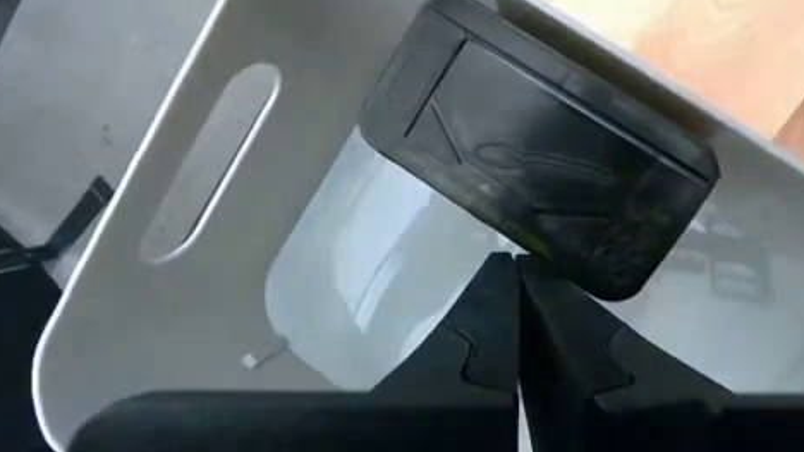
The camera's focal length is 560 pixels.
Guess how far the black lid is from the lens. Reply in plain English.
It's about 8.8 cm away.
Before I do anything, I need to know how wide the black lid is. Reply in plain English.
roughly 2.9 cm
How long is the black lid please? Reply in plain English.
Best guess, 5.5 cm.
